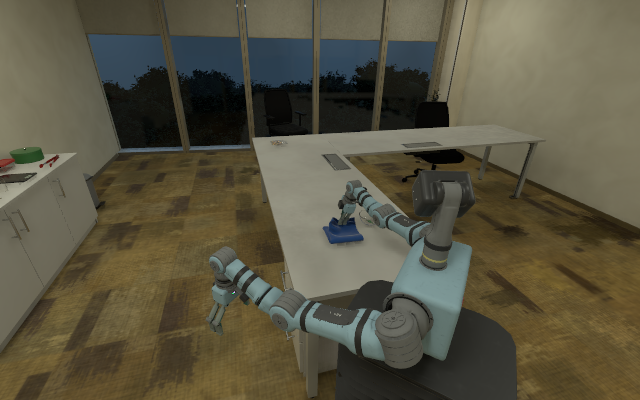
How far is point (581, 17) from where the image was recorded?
10.887 feet

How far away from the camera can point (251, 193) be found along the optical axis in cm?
372.9

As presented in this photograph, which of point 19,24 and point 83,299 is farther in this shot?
point 19,24

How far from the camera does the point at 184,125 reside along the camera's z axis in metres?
4.89

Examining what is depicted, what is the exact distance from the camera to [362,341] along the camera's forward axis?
0.64 m

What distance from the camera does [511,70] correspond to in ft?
13.81

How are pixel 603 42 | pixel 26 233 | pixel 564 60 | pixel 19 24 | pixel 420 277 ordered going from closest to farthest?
pixel 420 277
pixel 26 233
pixel 19 24
pixel 603 42
pixel 564 60

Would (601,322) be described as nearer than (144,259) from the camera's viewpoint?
Yes

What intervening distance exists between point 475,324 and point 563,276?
2169mm

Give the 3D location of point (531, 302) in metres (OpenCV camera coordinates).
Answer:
(1.532, 0.743, 2.186)

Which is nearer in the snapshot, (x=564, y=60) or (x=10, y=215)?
(x=10, y=215)

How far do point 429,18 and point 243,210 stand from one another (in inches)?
167.84

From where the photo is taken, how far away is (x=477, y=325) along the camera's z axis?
2.955 feet

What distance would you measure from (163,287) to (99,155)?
9.983 ft

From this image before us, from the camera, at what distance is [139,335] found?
6.185 ft

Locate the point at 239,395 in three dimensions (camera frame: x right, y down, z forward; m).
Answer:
(-0.419, 1.018, 1.571)

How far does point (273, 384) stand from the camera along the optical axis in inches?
63.98

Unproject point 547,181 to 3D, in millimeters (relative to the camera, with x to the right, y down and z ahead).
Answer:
(2928, -238, 3883)

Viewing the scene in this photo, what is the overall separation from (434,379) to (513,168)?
4.47 metres

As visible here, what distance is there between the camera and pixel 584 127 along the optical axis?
3.40 metres

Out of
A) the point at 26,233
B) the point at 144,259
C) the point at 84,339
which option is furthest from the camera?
the point at 144,259

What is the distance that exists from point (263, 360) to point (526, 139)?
11.355 ft

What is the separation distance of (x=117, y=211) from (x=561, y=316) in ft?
13.44
